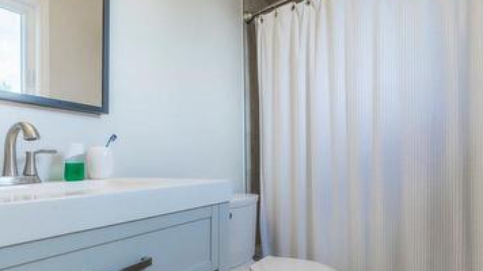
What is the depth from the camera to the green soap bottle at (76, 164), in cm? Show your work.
Opposite edges: (74, 143), (74, 181)
Physical span across the view ≈ 13.0 cm
Apparent span = 181 − 143 = 38 px
Focal length ≈ 320 px
Depth = focal length × physical span ÷ apparent span = 320 × 13.0 ÷ 38 = 109.5 cm
